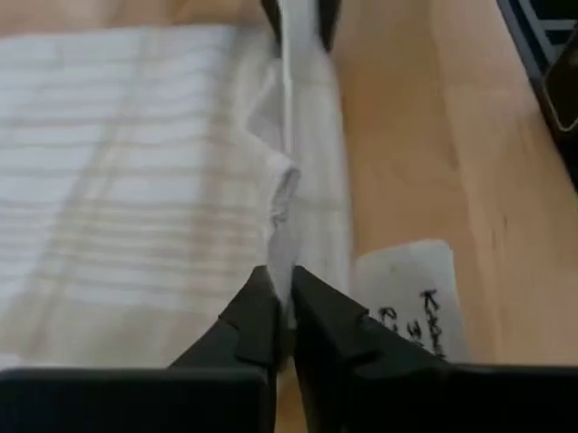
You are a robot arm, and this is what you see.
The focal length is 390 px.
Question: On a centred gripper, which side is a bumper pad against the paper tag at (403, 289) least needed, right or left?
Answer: Left.

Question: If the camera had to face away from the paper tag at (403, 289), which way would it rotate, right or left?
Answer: Left.

